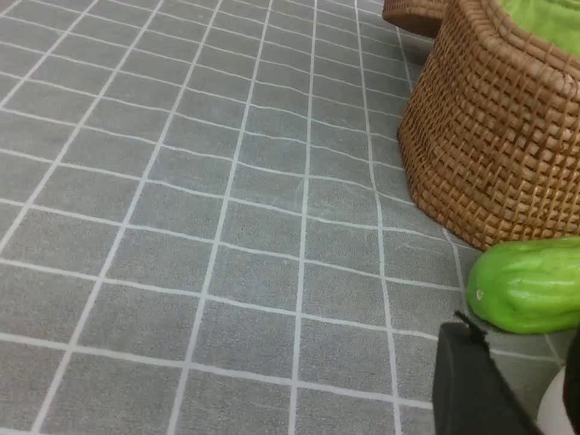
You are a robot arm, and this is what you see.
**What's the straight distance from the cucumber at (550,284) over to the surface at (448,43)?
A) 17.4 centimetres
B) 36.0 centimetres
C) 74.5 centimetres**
A) 17.4 centimetres

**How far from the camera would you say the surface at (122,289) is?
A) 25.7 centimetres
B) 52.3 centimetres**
A) 25.7 centimetres

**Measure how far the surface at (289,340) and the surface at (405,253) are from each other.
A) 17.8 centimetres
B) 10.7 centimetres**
B) 10.7 centimetres

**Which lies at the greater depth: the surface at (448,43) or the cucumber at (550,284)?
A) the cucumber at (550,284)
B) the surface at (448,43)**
B) the surface at (448,43)

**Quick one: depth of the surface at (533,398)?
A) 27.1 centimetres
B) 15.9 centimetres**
A) 27.1 centimetres

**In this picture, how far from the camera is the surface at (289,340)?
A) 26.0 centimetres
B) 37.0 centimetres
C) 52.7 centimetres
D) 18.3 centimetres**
A) 26.0 centimetres

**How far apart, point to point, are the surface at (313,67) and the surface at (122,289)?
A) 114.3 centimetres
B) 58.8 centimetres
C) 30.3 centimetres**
C) 30.3 centimetres

